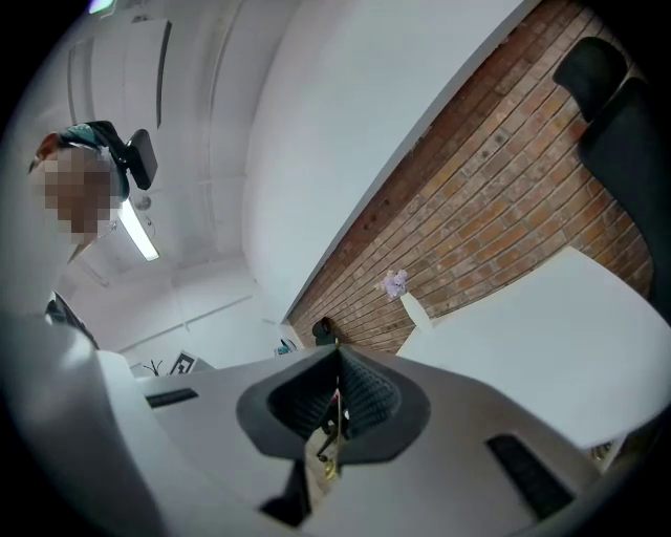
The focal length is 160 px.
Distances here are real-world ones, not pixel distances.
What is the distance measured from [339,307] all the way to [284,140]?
146.3 cm

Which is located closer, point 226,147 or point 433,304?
point 433,304

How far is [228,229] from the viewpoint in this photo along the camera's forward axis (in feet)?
7.844

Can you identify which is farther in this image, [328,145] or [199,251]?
[199,251]

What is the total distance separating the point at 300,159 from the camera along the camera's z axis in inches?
36.99

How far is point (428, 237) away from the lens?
676 millimetres

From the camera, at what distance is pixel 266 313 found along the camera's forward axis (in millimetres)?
2688

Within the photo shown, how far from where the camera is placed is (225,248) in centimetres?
271.4

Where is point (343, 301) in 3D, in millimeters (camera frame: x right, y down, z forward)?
(52, 281, 1311)

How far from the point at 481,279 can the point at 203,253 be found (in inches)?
144.12

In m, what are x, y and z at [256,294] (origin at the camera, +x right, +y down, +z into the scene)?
(-1.536, 0.497, 2.803)

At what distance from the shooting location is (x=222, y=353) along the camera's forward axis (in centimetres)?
201.1

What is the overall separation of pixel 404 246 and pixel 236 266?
10.548ft

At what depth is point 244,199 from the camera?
205.3cm

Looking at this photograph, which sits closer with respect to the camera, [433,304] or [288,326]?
[433,304]

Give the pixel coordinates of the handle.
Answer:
[333, 425]

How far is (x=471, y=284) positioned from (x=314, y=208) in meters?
0.969

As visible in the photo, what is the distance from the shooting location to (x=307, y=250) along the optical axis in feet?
3.910
